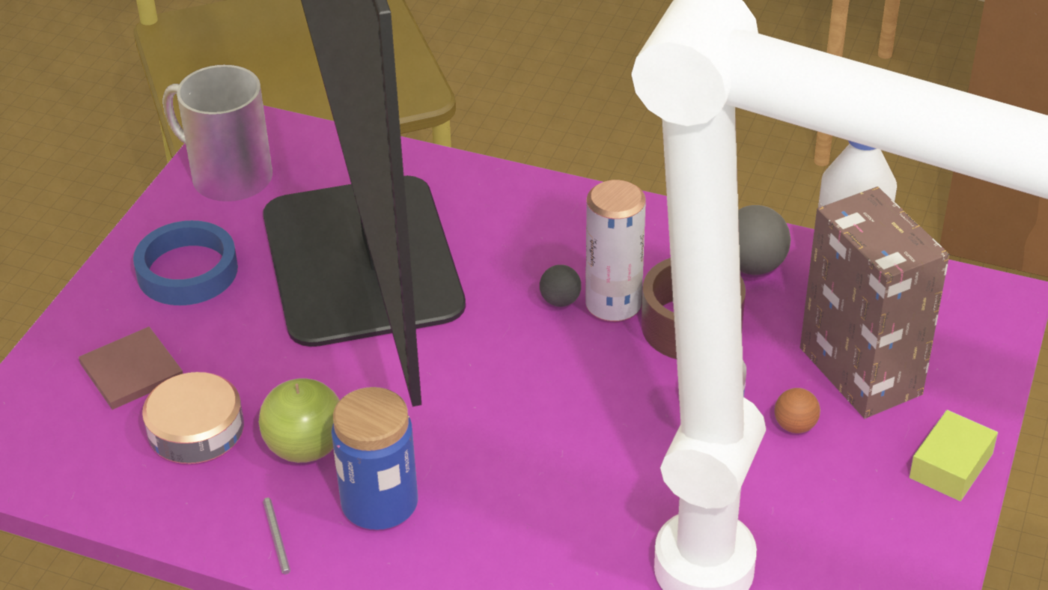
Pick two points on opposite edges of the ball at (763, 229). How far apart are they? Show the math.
Real size ≈ 6.3 cm
Edges: (763, 206), (765, 273)
Apparent size = √((765 − 763)² + (273 − 206)²) = 67 px
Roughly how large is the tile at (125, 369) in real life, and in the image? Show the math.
Real size ≈ 7.2 cm
Edges: (94, 383), (167, 351)
Apparent size = √((167 − 94)² + (383 − 351)²) = 80 px
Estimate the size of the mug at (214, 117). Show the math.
Real size ≈ 13.5 cm
Edges: (207, 67), (226, 200)
Apparent size = √((226 − 207)² + (200 − 67)²) = 134 px
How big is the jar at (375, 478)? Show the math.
Real size ≈ 12.2 cm
Edges: (368, 387), (380, 529)
Apparent size = √((380 − 368)² + (529 − 387)²) = 143 px
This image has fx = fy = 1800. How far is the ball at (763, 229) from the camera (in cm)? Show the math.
Distance = focal length × real size / apparent size = 1800 × 6.3 / 67 = 169.3 cm
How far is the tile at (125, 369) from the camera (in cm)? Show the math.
Distance = focal length × real size / apparent size = 1800 × 7.2 / 80 = 162.0 cm
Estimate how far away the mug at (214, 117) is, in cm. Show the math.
Distance = focal length × real size / apparent size = 1800 × 13.5 / 134 = 181.3 cm
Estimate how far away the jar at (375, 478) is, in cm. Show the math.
Distance = focal length × real size / apparent size = 1800 × 12.2 / 143 = 153.6 cm
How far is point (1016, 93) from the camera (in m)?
2.910
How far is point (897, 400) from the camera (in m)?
1.602
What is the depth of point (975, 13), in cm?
372.8
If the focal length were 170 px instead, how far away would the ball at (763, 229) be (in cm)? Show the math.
Distance = focal length × real size / apparent size = 170 × 6.3 / 67 = 16.0 cm
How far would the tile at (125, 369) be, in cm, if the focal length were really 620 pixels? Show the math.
Distance = focal length × real size / apparent size = 620 × 7.2 / 80 = 55.8 cm
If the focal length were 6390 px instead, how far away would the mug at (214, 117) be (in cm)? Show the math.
Distance = focal length × real size / apparent size = 6390 × 13.5 / 134 = 643.8 cm
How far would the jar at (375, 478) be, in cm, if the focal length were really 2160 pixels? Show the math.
Distance = focal length × real size / apparent size = 2160 × 12.2 / 143 = 184.3 cm
